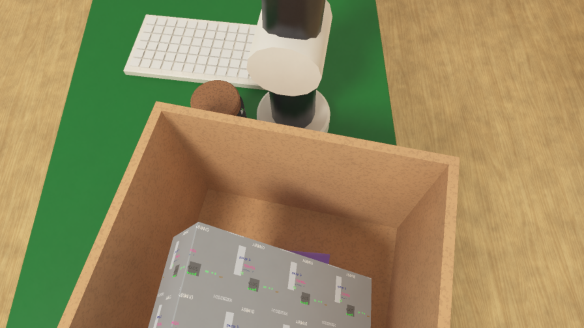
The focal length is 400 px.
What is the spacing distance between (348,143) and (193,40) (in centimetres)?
43.9

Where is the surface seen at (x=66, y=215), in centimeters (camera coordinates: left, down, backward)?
(33.1, 7.6, -58.3)

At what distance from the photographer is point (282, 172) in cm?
47.1

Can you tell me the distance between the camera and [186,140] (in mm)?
449

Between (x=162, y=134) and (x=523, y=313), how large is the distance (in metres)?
1.130

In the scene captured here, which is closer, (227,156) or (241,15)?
(227,156)

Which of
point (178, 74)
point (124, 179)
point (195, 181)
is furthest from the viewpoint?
point (178, 74)

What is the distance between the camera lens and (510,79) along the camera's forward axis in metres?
1.429

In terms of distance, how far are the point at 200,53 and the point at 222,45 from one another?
41 millimetres

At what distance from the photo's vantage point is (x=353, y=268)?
539 millimetres

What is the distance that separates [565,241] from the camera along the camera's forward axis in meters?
1.181

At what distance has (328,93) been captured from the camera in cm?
66.3

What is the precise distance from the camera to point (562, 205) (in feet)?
4.025

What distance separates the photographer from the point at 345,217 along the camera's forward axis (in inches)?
22.41

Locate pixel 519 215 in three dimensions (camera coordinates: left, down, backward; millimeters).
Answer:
(-698, 159, -1217)

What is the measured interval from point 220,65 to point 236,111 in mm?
200

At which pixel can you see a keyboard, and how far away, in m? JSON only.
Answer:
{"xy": [192, 51], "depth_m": 0.686}

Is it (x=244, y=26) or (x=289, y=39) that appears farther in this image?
(x=244, y=26)
